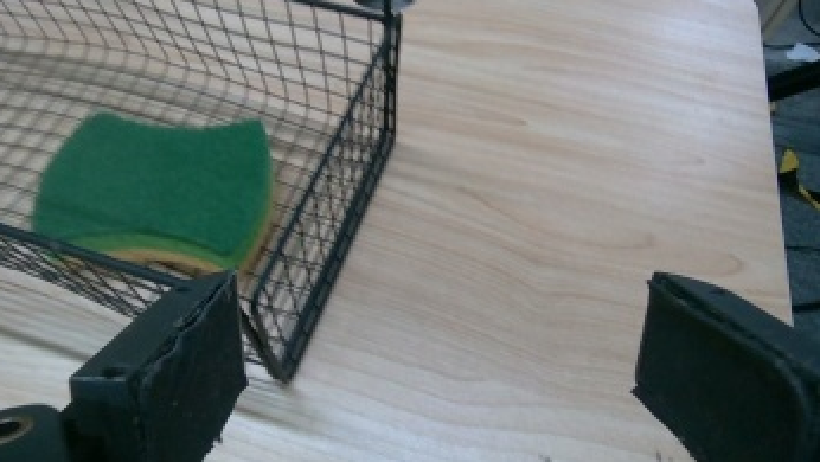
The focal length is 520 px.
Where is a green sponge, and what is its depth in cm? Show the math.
Position in the image: (162, 188)
Edges: (40, 191), (272, 199)
Apparent size = sqrt((272 - 40)**2 + (199 - 191)**2) = 232 px
Physical size ~ 10.0 cm
Distance from the camera = focal length * physical size / apparent size = 520 * 10.0 / 232 = 22.4 cm
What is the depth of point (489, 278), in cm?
23.7
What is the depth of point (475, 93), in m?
0.300
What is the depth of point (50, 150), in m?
0.271
